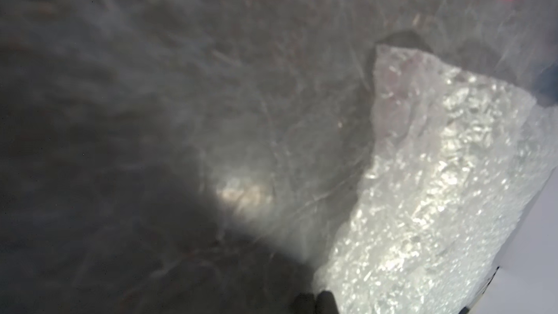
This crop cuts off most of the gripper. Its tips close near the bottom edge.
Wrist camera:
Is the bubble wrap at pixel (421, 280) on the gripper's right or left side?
right
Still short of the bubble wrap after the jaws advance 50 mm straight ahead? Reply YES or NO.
YES
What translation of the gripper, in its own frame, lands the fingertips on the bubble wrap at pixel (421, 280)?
right by 80 mm / down by 68 mm / forward by 68 mm
